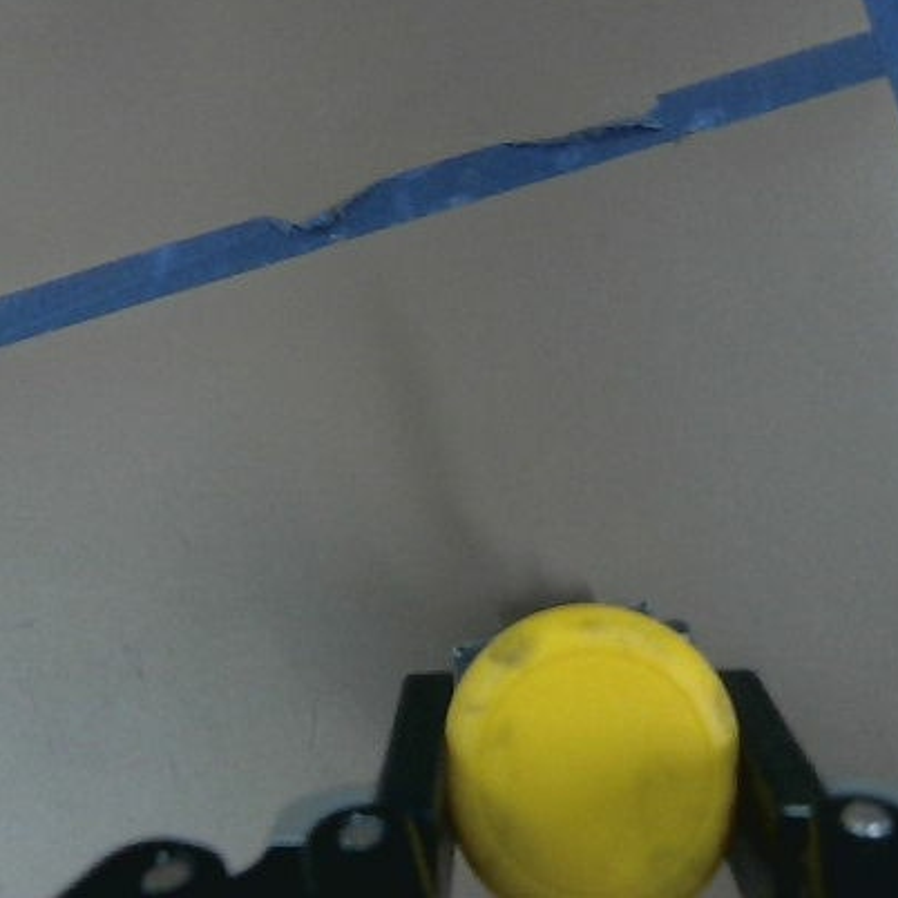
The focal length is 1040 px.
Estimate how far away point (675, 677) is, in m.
0.138
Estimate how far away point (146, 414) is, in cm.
21.2
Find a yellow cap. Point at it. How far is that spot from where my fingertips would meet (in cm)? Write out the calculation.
Where the fingertips would meet: pixel (579, 736), depth: about 16.0 cm
Yellow cap: pixel (590, 720), depth: about 13.6 cm
Ahead = object depth - fingertip depth = 13.6 - 16.0 = -2.4 cm
Right of the fingertips: about 0.0 cm
Down from the fingertips: about -1.1 cm
Distance = sqrt(ahead^2 + right^2 + down^2) = sqrt((-2.4)^2 + 0.0^2 + (-1.1)^2) = 2.6 cm
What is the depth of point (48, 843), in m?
0.211
